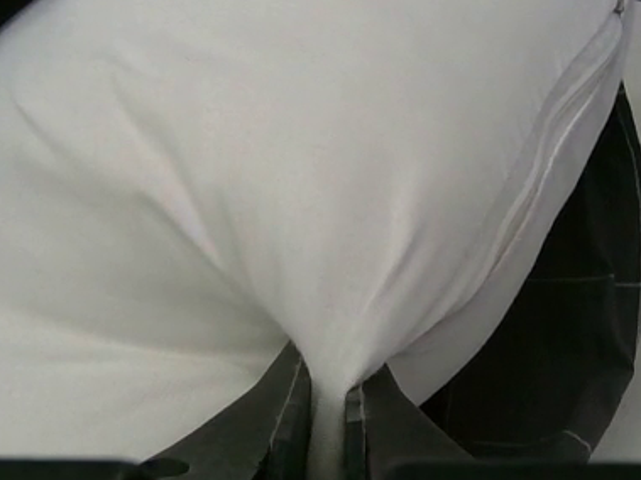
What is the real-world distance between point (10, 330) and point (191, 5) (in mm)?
85

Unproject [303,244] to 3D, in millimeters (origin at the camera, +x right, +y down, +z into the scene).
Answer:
(-3, 1, 120)

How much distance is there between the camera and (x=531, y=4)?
148 millimetres

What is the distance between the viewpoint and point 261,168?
0.130 metres

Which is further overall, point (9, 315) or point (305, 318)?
point (9, 315)

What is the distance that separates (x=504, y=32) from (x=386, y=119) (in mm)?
37

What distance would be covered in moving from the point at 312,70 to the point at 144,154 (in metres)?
0.039

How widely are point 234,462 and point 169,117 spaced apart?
87mm

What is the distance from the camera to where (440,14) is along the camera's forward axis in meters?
0.145

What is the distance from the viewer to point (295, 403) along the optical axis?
0.103 m

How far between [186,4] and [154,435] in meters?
0.097

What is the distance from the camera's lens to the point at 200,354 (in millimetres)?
141

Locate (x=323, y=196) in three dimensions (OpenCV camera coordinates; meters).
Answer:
(0.001, -0.008, 0.123)

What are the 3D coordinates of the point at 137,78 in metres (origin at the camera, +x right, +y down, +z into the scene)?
(-0.040, -0.035, 0.150)

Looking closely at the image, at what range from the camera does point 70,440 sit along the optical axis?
14.1 centimetres

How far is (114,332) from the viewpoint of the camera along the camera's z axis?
0.147 meters

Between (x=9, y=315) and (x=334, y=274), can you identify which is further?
(x=9, y=315)

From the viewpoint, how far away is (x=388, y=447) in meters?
0.083

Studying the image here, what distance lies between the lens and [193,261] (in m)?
0.137

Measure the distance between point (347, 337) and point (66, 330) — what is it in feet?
0.235

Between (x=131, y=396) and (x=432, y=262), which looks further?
(x=131, y=396)
